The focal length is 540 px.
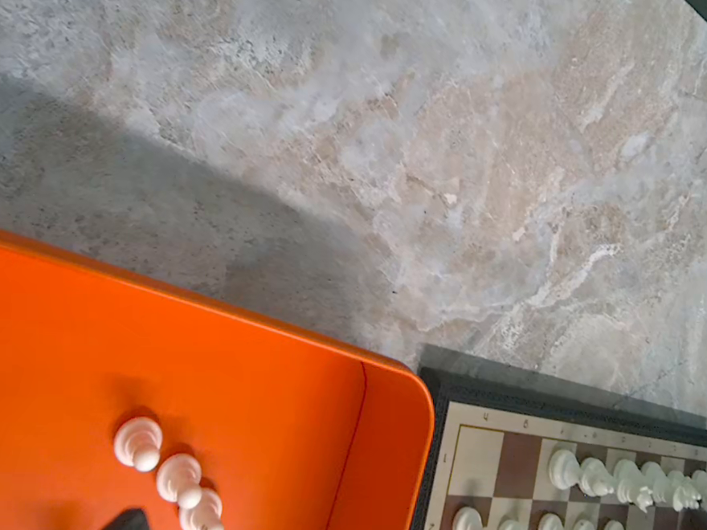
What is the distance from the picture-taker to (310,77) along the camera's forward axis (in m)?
0.246

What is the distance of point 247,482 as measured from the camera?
0.237 metres

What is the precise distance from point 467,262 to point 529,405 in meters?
0.083

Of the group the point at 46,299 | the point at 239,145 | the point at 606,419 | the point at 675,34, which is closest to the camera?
the point at 46,299

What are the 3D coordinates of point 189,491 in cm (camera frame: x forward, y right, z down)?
(20.6, -5.6, 7.4)

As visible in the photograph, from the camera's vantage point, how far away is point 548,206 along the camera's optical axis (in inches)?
12.66

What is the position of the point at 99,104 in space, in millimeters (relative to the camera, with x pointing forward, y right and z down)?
(208, -92, -56)

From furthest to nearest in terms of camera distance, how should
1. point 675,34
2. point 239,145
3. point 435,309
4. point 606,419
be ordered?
point 675,34, point 606,419, point 435,309, point 239,145

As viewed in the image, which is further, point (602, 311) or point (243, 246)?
point (602, 311)

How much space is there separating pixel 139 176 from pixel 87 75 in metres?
0.038

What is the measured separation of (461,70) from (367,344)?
0.481 feet

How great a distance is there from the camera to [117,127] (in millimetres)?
212

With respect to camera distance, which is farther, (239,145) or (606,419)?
(606,419)

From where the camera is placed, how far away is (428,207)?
279mm

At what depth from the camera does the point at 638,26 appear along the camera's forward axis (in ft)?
1.179

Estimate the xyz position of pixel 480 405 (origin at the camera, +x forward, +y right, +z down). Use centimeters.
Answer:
(28.1, 6.7, 6.7)

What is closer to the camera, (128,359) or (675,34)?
(128,359)

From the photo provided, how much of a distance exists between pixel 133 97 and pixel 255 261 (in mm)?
76

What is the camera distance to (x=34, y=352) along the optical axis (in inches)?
7.90

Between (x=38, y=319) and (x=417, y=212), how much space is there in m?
0.165

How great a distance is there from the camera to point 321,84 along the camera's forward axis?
249mm

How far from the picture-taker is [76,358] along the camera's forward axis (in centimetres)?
20.6

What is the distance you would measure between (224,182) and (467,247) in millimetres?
133
